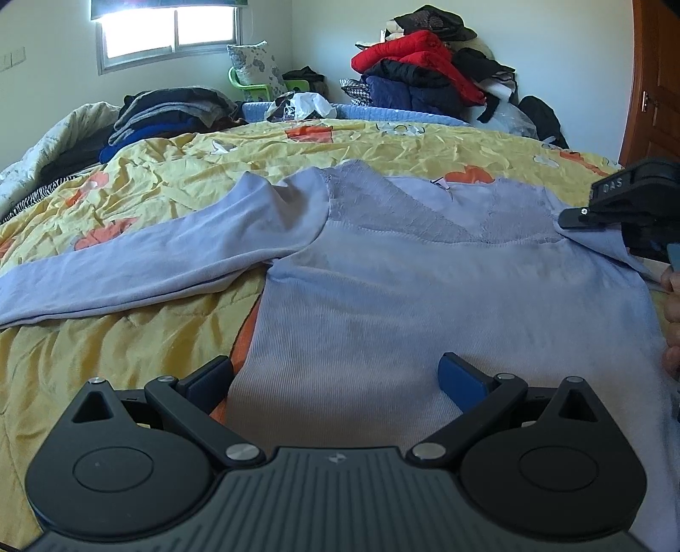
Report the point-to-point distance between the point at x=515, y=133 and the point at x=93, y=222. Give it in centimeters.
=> 168.7 centimeters.
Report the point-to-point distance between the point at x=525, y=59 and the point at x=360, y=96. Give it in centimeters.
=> 112.2 centimeters.
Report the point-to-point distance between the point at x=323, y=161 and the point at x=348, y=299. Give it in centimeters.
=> 25.9 centimeters.
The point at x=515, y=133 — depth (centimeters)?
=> 128.7 centimeters.
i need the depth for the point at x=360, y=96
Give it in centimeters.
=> 137.3 centimeters.
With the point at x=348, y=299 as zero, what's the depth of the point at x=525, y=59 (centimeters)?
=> 113.7 centimeters.
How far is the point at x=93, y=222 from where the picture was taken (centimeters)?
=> 27.3 centimeters.
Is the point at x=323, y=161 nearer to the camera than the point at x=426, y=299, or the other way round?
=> The point at x=426, y=299.
